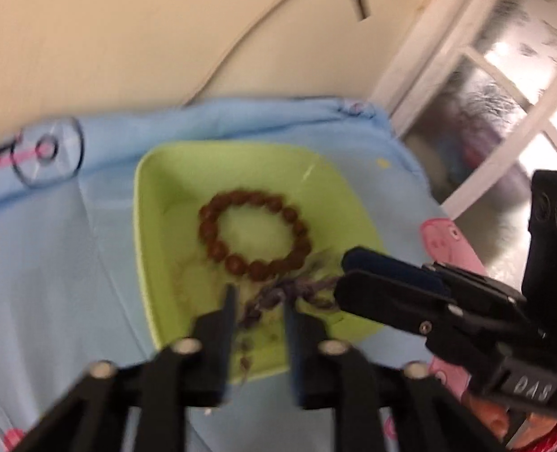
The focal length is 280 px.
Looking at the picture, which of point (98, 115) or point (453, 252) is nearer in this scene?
point (98, 115)

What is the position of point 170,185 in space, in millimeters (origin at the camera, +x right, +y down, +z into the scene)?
(-86, -32, 208)

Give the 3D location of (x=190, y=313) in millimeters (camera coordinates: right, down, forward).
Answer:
(-60, 60, 175)

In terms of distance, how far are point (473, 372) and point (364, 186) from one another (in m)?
0.29

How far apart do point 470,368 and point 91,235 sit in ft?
0.79

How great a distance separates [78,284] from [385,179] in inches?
14.82

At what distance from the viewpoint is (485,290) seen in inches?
4.27

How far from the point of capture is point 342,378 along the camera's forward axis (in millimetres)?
66

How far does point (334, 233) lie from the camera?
9.54 inches

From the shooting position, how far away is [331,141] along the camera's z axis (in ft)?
1.19

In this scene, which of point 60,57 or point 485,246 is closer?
point 60,57

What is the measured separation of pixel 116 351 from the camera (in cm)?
14.0

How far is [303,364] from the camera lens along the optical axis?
0.07m

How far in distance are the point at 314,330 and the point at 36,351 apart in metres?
0.17

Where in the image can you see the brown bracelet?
(255, 238)

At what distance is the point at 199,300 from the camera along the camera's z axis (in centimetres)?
18.4

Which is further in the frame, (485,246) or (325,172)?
(485,246)

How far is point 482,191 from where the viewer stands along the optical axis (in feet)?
1.31
